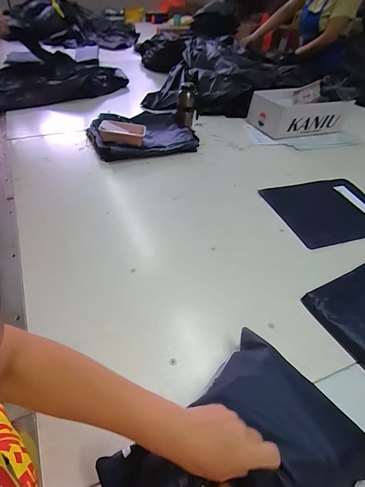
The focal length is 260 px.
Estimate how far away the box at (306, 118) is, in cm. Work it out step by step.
Edge pixels: (246, 116), (353, 109)
Actual size ≈ 47.9 cm
Apparent size = √((353 − 246)² + (116 − 109)²) = 107 px
Distance = focal length × actual size ÷ apparent size = 260 × 47.9 ÷ 107 = 116.4 cm
